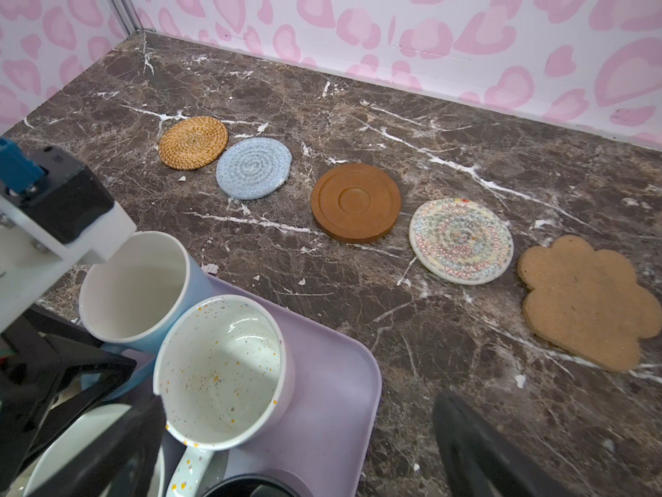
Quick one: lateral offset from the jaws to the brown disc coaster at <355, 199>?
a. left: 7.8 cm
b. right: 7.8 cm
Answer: b
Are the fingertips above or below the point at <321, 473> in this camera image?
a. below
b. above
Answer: b
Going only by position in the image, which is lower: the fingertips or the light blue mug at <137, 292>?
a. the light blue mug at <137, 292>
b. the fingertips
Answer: b
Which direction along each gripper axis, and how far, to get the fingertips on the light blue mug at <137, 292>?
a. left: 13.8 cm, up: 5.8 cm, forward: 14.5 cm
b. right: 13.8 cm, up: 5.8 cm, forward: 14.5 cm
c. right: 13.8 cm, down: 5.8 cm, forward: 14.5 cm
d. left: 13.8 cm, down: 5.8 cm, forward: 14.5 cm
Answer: d
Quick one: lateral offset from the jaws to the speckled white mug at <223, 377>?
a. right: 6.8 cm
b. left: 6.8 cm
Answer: b
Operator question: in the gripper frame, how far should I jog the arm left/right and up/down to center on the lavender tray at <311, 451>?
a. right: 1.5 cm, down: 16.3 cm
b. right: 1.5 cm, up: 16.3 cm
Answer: a
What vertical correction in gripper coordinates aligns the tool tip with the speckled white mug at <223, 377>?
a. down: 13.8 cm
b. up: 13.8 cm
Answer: a
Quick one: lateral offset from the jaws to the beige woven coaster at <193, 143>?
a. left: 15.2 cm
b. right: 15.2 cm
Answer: a
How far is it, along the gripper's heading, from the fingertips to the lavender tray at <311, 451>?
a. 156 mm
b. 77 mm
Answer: b
